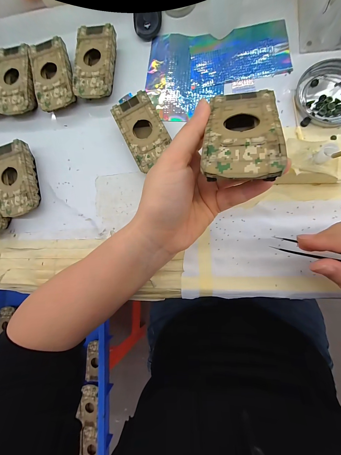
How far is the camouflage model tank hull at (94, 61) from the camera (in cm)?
25.8
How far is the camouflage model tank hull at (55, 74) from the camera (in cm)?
26.6
